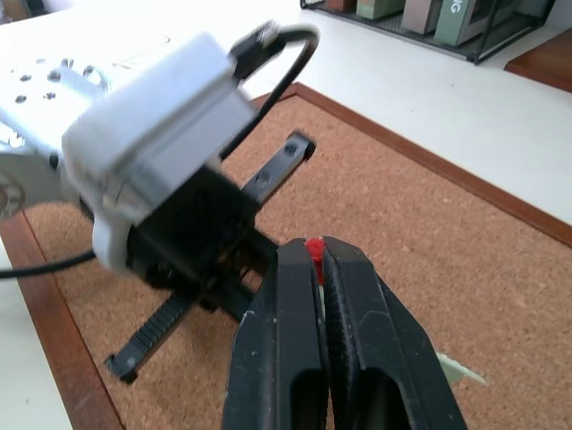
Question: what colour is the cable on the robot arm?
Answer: black

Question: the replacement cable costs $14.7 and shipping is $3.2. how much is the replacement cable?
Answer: the replacement cable is $14.7.

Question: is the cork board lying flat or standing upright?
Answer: lying flat

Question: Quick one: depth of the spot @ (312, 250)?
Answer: 0.088 m

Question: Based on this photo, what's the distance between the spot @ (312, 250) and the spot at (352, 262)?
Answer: 0.012 m

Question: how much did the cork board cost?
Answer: i can't tell what it cost from the photo.

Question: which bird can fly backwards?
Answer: the hummingbird

